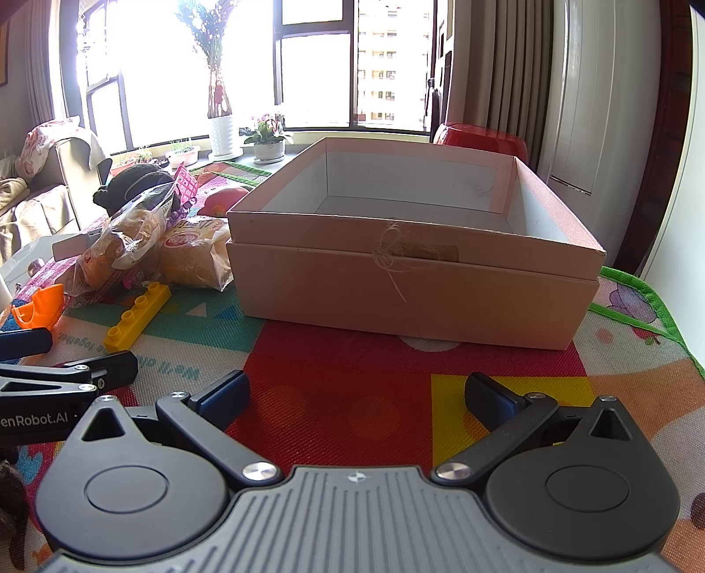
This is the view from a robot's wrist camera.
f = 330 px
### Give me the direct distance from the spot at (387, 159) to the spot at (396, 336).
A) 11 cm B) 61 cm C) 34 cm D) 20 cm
D

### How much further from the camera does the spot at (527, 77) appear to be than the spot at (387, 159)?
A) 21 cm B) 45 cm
B

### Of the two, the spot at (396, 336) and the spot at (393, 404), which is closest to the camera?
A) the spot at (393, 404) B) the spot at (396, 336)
A

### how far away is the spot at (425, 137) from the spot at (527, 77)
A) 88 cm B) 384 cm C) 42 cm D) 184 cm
D

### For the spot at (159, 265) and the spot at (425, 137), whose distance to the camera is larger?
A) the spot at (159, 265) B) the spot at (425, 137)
B

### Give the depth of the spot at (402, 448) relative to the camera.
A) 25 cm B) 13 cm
B

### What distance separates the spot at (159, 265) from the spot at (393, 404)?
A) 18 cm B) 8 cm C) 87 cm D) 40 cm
A

